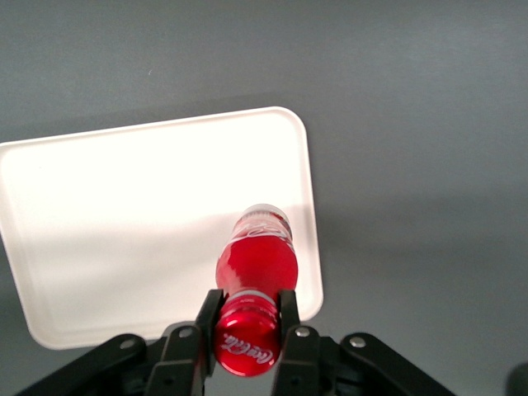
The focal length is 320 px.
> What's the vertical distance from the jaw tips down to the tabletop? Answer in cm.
24.6 centimetres
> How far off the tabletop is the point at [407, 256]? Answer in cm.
0.0 centimetres
